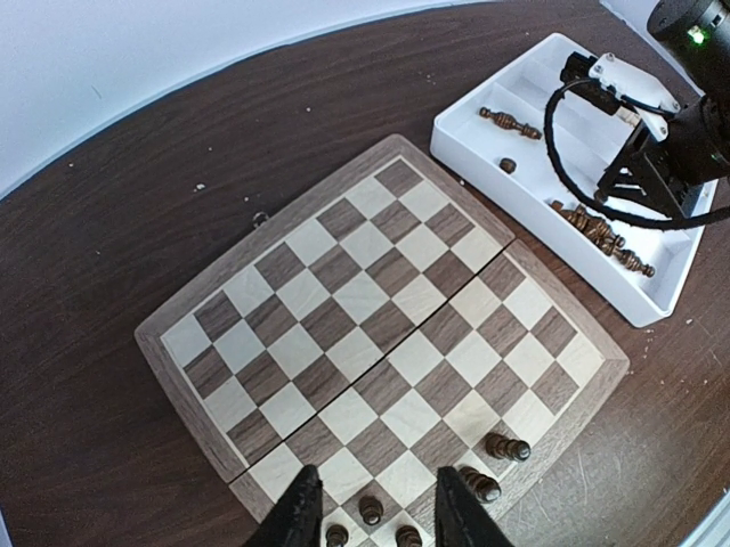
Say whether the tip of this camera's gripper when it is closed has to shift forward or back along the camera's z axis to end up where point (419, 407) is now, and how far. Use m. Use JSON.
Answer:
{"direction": "forward", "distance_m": 0.159}

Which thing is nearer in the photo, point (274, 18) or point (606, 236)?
point (606, 236)

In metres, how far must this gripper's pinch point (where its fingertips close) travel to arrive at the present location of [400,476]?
0.16

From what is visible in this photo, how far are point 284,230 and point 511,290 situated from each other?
183mm

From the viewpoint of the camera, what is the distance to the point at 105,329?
0.962ft

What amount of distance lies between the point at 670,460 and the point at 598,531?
95mm

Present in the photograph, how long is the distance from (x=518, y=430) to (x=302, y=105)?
1.215ft

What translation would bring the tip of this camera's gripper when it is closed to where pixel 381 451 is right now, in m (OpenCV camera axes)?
(0.003, 0.059, 0.148)

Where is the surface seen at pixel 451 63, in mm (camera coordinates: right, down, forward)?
(92, -268, 406)

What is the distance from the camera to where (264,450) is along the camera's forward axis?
24.0cm

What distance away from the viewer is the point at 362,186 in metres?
0.31

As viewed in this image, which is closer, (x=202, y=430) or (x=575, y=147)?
(x=202, y=430)

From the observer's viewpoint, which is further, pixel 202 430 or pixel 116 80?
pixel 116 80

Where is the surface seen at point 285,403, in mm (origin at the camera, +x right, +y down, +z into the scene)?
(-62, 82, 252)

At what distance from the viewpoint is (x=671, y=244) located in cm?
31.2

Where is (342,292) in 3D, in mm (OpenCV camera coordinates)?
(-24, 5, 280)

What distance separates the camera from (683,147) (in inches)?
7.70

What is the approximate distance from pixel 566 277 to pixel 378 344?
18.0 centimetres

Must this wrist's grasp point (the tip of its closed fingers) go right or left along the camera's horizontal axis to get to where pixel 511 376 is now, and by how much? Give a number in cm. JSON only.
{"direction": "right", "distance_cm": 9.7}

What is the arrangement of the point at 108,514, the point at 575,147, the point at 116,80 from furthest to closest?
the point at 116,80
the point at 575,147
the point at 108,514

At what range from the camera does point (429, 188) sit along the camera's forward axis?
0.31 m

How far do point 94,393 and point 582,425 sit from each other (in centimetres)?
40.8

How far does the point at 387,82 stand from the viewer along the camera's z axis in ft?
1.28

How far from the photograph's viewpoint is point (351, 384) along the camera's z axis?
0.26 metres

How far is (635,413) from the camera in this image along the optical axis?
0.27m

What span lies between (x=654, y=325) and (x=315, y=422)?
1.021 feet

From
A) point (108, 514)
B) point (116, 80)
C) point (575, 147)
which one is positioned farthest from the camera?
point (116, 80)
